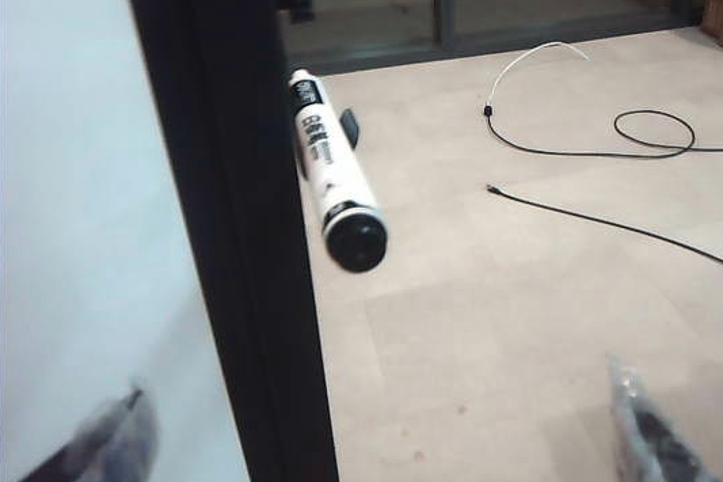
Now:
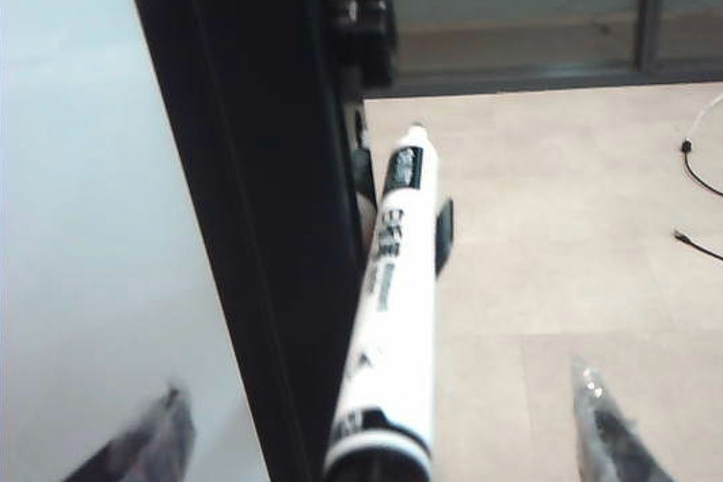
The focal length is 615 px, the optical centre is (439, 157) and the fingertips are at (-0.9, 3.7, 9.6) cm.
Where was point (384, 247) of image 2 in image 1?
[314, 136]
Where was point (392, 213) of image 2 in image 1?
[311, 118]
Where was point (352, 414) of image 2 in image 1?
[335, 206]
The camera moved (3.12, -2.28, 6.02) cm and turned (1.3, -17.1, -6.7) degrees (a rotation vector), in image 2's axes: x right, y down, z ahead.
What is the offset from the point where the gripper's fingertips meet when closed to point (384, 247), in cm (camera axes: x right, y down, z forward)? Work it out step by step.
Match in image 1: (314, 136)
Lens distortion: small
Without the rotation = (314, 136) rotated by (-1.3, 17.1, 6.7) degrees = (501, 147)
Shift in x = 501 - 384 = 117 px
Pixels from centre = 501 - 439 = 62 px
Depth = (focal length × move right - pixels from centre × move ahead) / shift = (615 × 3.12 - 62 × 6.02) / 117 = (1918.8 - 373.24) / 117 = 1545.56 / 117 = 13.2 cm
Right of the camera = (x - centre x) × depth / focal length = (384 - 439) × 13.2 / 615 = -1.2 cm
Down from the camera = (y - centre y) × depth / focal length = (247 - 157) × 13.2 / 615 = 1.9 cm
Offset = (right, down, depth) - fingertips = (-1.2, 1.9, 13.2) - (-0.9, 3.7, 9.6) = (-0.3, -1.8, 3.6) cm
If I closed now, would that point be between the fingertips? no
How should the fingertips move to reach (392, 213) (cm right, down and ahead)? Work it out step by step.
Match in image 1: (311, 118)
Lens distortion: small
Without the rotation = (311, 118) rotated by (-1.3, 17.1, 6.7) degrees = (501, 129)
Shift in x = 501 - 392 = 109 px
Pixels from centre = 501 - 439 = 62 px
Depth = (focal length × move right - pixels from centre × move ahead) / shift = (615 × 3.12 - 62 × 6.02) / 109 = (1918.8 - 373.24) / 109 = 1545.56 / 109 = 14.2 cm
Right of the camera = (x - centre x) × depth / focal length = (392 - 439) × 14.2 / 615 = -1.1 cm
Down from the camera = (y - centre y) × depth / focal length = (213 - 157) × 14.2 / 615 = 1.3 cm
Offset = (right, down, depth) - fingertips = (-1.1, 1.3, 14.2) - (-0.9, 3.7, 9.6) = (-0.2, -2.4, 4.6) cm
If I closed now, would that point be between the fingertips? no
